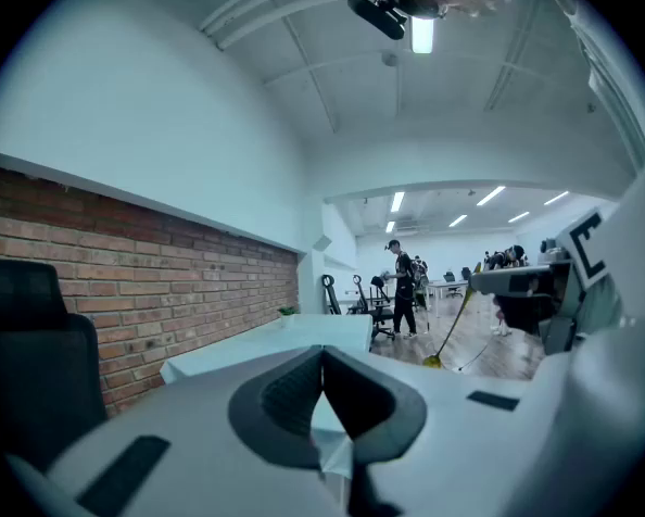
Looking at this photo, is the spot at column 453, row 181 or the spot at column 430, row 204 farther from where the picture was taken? the spot at column 430, row 204
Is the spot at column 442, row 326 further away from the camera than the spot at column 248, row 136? yes
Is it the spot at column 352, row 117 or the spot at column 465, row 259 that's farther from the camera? the spot at column 465, row 259
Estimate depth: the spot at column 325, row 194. 1.96 m
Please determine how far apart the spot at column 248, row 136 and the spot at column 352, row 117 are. 1.72 m
